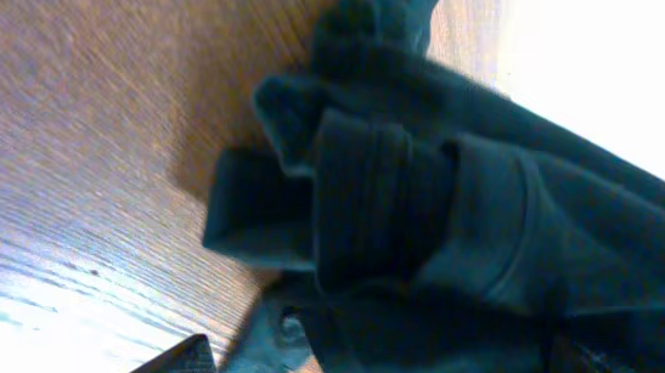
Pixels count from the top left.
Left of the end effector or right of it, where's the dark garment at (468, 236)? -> right
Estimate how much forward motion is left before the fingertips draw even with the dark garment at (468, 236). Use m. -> 0.022 m
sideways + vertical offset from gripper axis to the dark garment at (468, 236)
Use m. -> 0.024 m right, 0.020 m up
